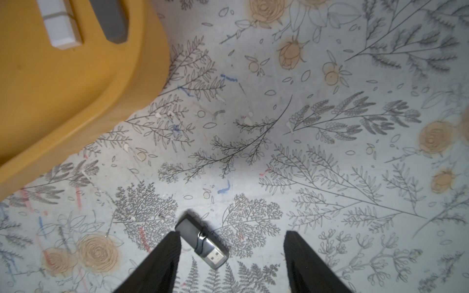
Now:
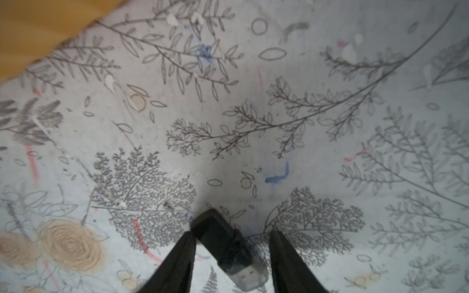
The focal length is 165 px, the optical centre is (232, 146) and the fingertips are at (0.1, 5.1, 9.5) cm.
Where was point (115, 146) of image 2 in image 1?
[129, 182]
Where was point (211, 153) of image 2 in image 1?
[184, 180]
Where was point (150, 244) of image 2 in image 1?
[151, 244]
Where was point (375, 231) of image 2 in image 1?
[290, 216]
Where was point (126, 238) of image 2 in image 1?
[135, 242]
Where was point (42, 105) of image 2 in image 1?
[88, 163]
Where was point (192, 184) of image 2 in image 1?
[174, 200]
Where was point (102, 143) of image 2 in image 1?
[121, 181]
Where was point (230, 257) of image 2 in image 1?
[200, 245]
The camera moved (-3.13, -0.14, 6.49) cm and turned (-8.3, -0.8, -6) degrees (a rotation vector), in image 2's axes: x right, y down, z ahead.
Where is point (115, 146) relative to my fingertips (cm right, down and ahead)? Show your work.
Same point in image 1: (129, 182)
Lens distortion: small
Corrected for the turn = (129, 182) rotated by (8.3, 0.8, 6) degrees = (132, 147)
Parallax in x = 132 - 115 = 17 px
Pixels from centre = 132 - 232 = -100 px
Depth = (focal length · move right - pixels from centre · move ahead) / parallax = (165 · (-3.13) - (-100) · 6.49) / 17 = (-516.45 - (-649)) / 17 = 132.55 / 17 = 7.8 cm
Right of the camera = (x - centre x) · depth / focal length = (115 - 232) · 7.8 / 165 = -5.5 cm
Down from the camera = (y - centre y) · depth / focal length = (146 - 146) · 7.8 / 165 = 0.0 cm
From the fingertips = (right, down, depth) - fingertips = (-5.5, 0.0, 7.8) - (0.1, 5.1, 9.5) = (-5.6, -5.1, -1.7) cm
Between the fingers? no
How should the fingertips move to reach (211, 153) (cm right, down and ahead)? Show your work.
Same point in image 1: (184, 180)
Lens distortion: small
Corrected for the turn = (184, 180) rotated by (8.3, 0.8, 6) degrees = (185, 151)
Parallax in x = 185 - 211 = -26 px
Pixels from centre = 185 - 232 = -47 px
Depth = (focal length · move right - pixels from centre · move ahead) / parallax = (165 · (-3.13) - (-47) · 6.49) / (-26) = (-516.45 - (-305.03)) / (-26) = -211.42 / (-26) = 8.1 cm
Right of the camera = (x - centre x) · depth / focal length = (211 - 232) · 8.1 / 165 = -1.0 cm
Down from the camera = (y - centre y) · depth / focal length = (153 - 146) · 8.1 / 165 = 0.3 cm
From the fingertips = (right, down, depth) - fingertips = (-1.0, 0.3, 8.1) - (0.1, 5.1, 9.5) = (-1.1, -4.8, -1.4) cm
Between the fingers? no
